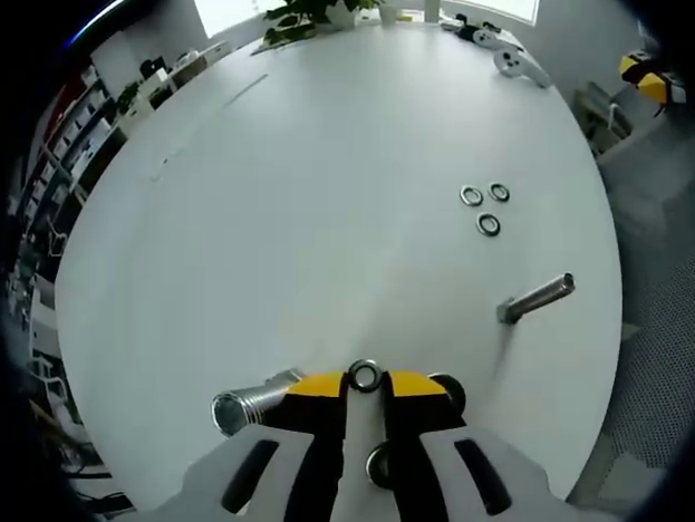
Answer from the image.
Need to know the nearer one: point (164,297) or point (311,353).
point (311,353)
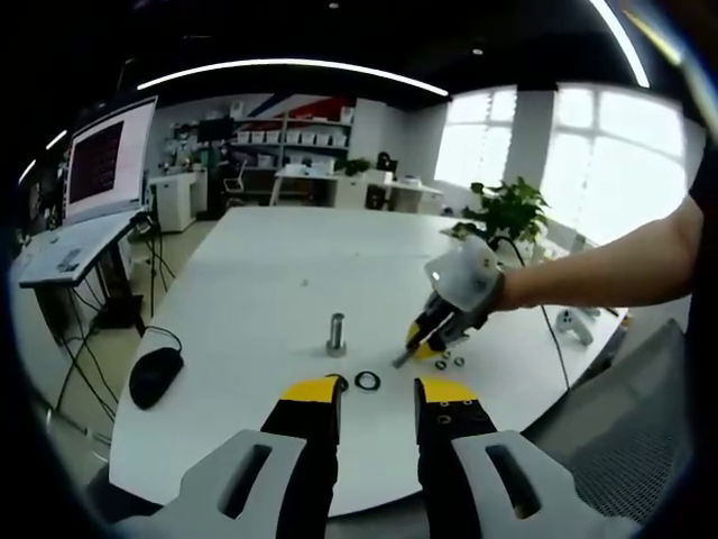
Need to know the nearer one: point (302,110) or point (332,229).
point (332,229)
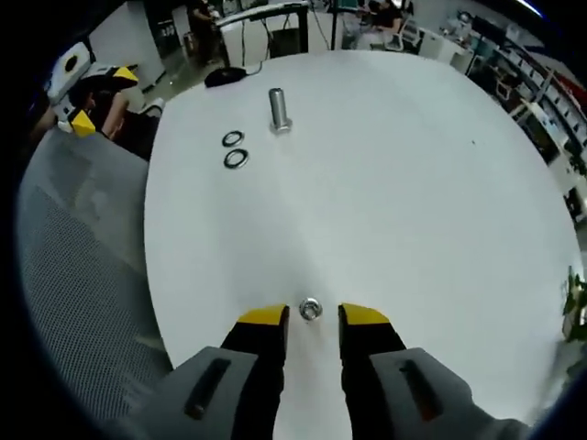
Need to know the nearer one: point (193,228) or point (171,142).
point (193,228)
